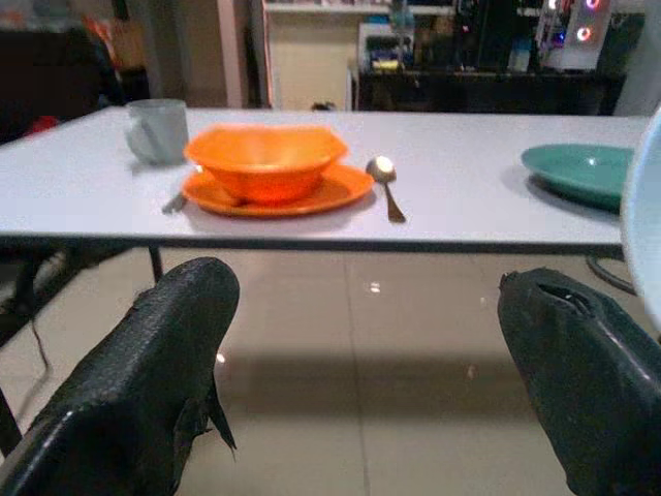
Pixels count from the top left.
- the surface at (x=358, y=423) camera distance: 38in
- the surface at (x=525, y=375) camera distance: 3in
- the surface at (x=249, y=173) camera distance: 17in
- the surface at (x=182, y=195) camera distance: 19in
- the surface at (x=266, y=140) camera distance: 20in
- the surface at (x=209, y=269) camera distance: 3in
